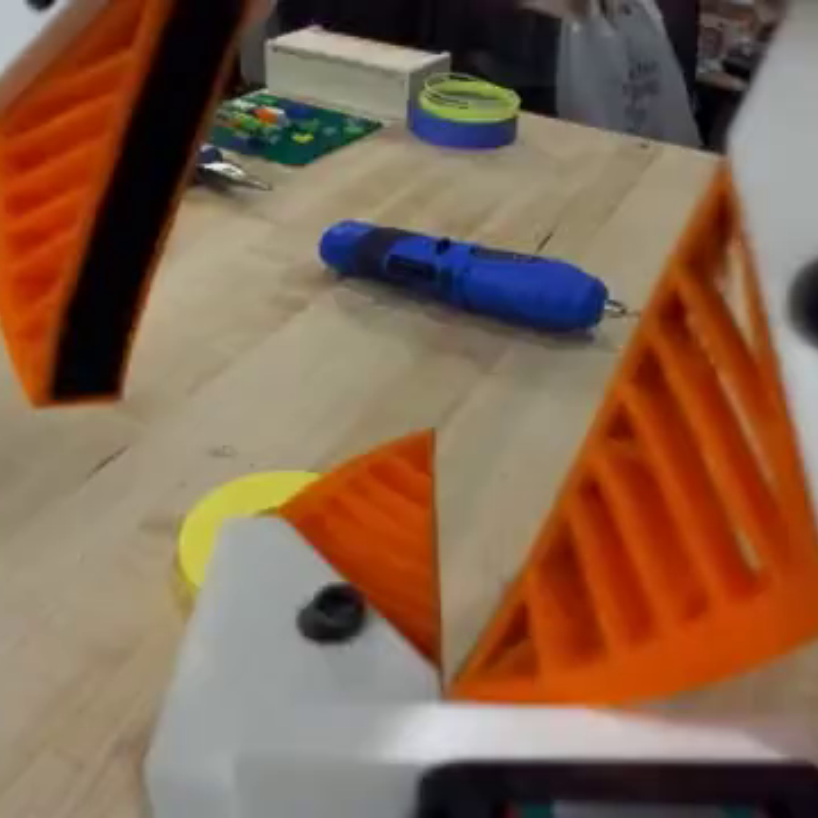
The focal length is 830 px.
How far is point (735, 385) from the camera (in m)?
0.116
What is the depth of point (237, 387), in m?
0.486
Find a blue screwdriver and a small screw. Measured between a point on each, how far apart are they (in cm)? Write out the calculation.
Blue screwdriver: at (519, 287), depth ≈ 54.7 cm
Small screw: at (332, 616), depth ≈ 10.7 cm
Difference across the image ≈ 13.2 cm
Depth difference = 54.7 − 10.7 = 44.0 cm
Straight-line distance = √(difference across the image² + depth difference²) = √(13.2² + 44.0²) = 45.9 cm
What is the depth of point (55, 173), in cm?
16.8
